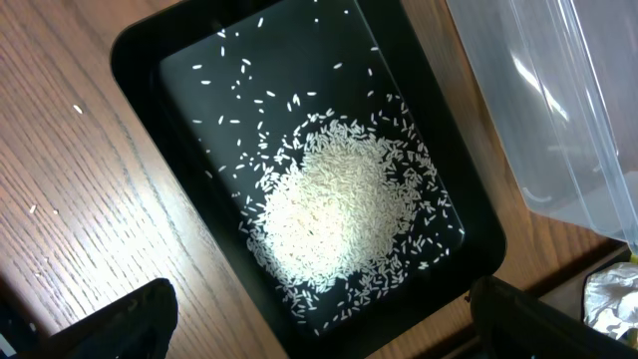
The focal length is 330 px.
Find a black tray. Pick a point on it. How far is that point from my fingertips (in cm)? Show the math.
Where the fingertips would meet: pixel (318, 294), depth ≈ 9.5 cm
Black tray: pixel (152, 55), depth ≈ 21.8 cm
Ahead = object depth − fingertip depth = 21.8 − 9.5 = 12.3 cm
Right of the fingertips ≈ -11.4 cm
Down from the fingertips ≈ -11.8 cm
Distance = √(ahead² + right² + down²) = √(12.3² + (-11.4)² + (-11.8)²) = 20.5 cm
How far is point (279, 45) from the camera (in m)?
0.24
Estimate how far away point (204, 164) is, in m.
0.24
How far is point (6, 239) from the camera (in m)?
0.22
